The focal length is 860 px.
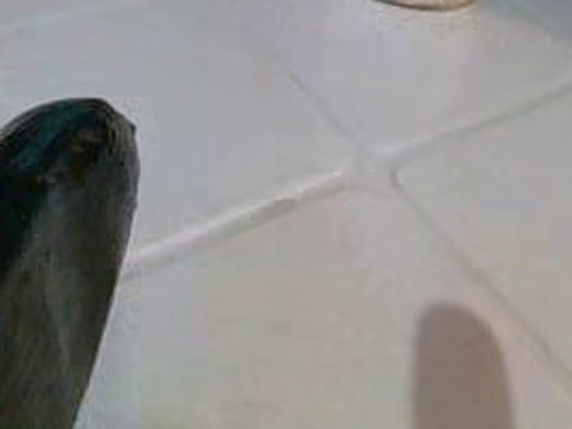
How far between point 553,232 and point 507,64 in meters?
0.09

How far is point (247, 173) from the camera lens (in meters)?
0.21

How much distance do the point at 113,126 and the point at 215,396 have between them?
0.250 feet

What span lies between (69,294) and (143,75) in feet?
0.56

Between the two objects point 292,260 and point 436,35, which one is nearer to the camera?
point 292,260

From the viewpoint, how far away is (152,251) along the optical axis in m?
0.19

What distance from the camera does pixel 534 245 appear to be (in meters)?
0.20

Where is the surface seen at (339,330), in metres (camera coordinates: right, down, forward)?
(0.011, 0.022, 0.173)

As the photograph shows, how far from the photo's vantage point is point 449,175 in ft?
0.72

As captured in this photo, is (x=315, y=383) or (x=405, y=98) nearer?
(x=315, y=383)

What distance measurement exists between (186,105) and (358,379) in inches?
3.97

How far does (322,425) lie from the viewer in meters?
0.15

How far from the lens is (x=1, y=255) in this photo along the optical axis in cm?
6.9

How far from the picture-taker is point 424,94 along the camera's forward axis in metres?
0.25

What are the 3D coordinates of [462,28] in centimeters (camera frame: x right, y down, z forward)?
(6.1, -6.4, 28.9)

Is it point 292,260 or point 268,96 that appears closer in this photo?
point 292,260

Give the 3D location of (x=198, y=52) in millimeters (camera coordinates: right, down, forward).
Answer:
(-26, -49, 259)

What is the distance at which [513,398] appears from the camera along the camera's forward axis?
0.534ft

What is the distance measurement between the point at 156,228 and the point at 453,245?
0.07m

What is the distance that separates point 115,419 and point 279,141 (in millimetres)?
93

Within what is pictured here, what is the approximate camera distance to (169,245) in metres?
0.19
